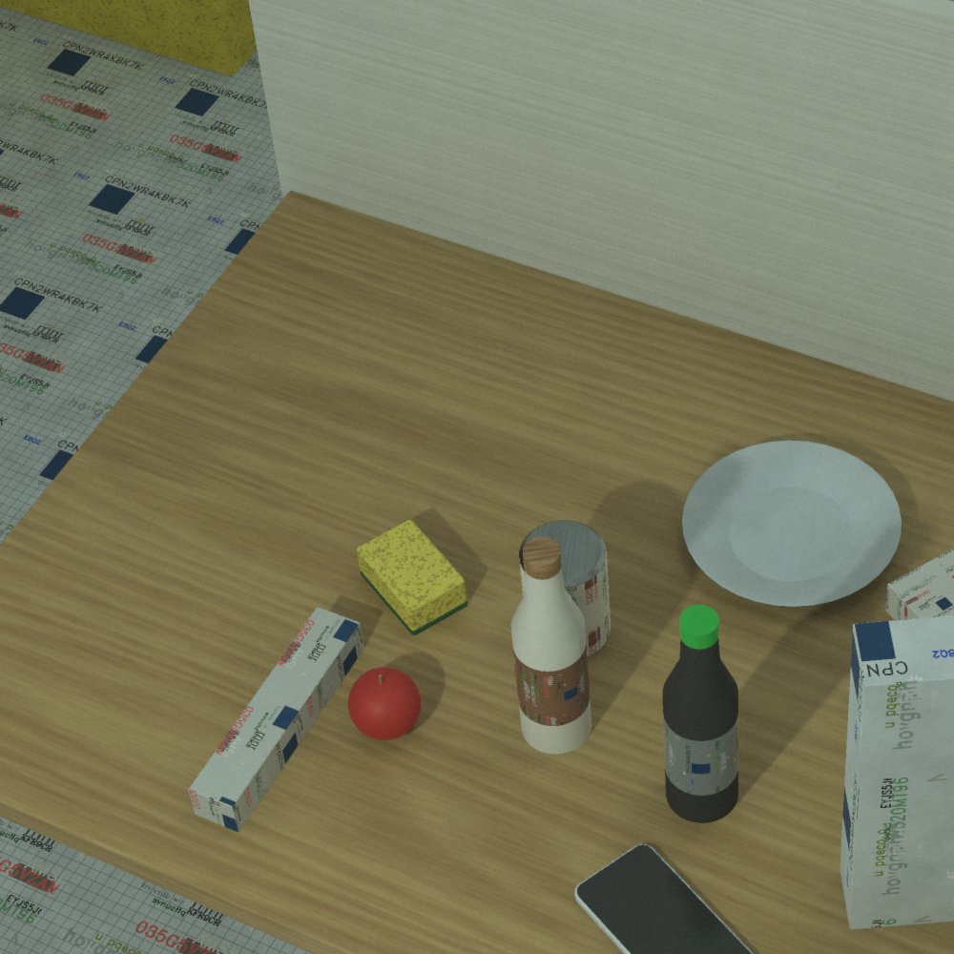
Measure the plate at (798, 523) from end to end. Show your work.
Real size ≈ 19.3 cm
Edges: (682, 523), (901, 523)
Apparent size = 901 - 682 = 219 px
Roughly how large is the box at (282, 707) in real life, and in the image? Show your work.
Real size ≈ 21.7 cm
Edges: (207, 819), (345, 617)
Apparent size = √((345 - 207)² + (819 - 617)²) = 245 px
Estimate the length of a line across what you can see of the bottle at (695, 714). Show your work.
Real size ≈ 5.8 cm
Edges: (663, 714), (737, 714)
Apparent size = 737 - 663 = 74 px
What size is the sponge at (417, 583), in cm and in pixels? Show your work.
Real size ≈ 9.6 cm
Edges: (378, 536), (446, 617)
Apparent size = √((446 - 378)² + (617 - 536)²) = 106 px
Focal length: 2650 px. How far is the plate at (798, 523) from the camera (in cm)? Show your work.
Depth = focal length · real size / apparent size = 2650 · 19.3 / 219 = 233.5 cm
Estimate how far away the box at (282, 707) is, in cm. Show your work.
Depth = focal length · real size / apparent size = 2650 · 21.7 / 245 = 234.7 cm
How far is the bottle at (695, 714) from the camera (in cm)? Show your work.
Depth = focal length · real size / apparent size = 2650 · 5.8 / 74 = 207.7 cm
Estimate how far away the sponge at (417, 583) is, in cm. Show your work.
Depth = focal length · real size / apparent size = 2650 · 9.6 / 106 = 240.0 cm
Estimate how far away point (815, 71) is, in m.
2.256
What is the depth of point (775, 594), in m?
2.308
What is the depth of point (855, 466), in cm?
239.3
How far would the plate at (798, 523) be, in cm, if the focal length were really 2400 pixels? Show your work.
Depth = focal length · real size / apparent size = 2400 · 19.3 / 219 = 211.5 cm
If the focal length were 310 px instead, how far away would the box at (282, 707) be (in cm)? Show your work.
Depth = focal length · real size / apparent size = 310 · 21.7 / 245 = 27.5 cm
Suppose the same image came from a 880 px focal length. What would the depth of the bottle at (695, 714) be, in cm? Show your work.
Depth = focal length · real size / apparent size = 880 · 5.8 / 74 = 69.0 cm
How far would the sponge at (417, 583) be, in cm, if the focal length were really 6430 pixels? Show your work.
Depth = focal length · real size / apparent size = 6430 · 9.6 / 106 = 582.3 cm
